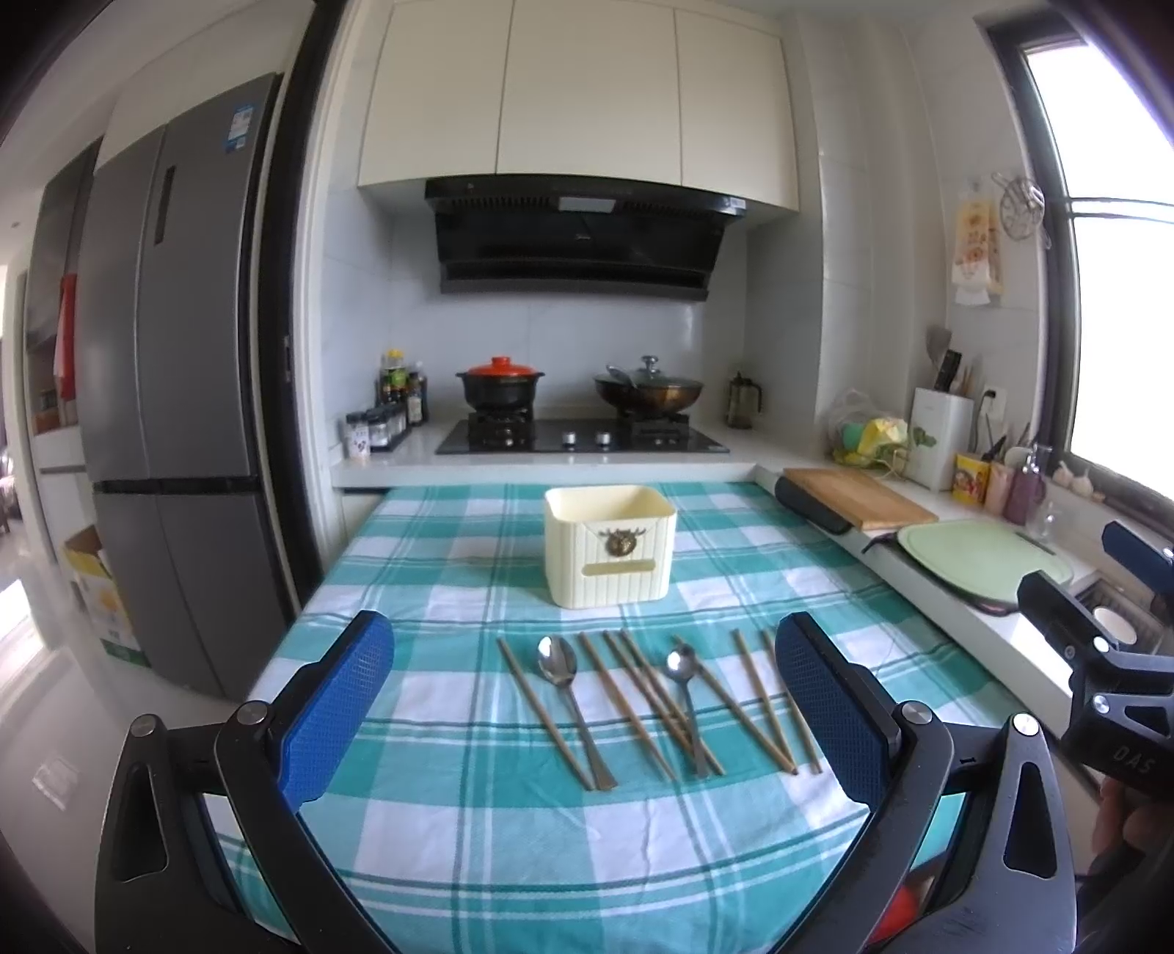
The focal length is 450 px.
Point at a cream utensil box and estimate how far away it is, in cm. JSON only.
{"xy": [609, 538], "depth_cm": 55.7}
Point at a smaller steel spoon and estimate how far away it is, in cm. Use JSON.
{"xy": [682, 667], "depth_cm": 45.5}
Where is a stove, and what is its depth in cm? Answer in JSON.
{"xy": [515, 432], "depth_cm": 122.9}
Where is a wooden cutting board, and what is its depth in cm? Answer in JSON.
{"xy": [853, 494], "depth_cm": 79.3}
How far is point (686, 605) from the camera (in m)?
0.593
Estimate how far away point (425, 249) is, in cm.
132.9
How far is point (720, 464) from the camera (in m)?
1.063
